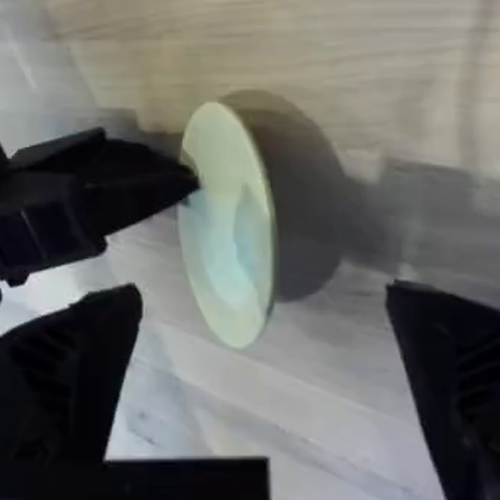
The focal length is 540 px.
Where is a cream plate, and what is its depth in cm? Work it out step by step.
Pixel: (225, 213)
Opposite edges: (227, 108), (227, 343)
Size in the image = 343 - 108 = 235 px
Real size ~ 11.3 cm
Depth = focal length * real size / size in the image = 540 * 11.3 / 235 = 26.0 cm
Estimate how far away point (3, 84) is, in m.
0.372
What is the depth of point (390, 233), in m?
0.233
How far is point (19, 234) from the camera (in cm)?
24.6
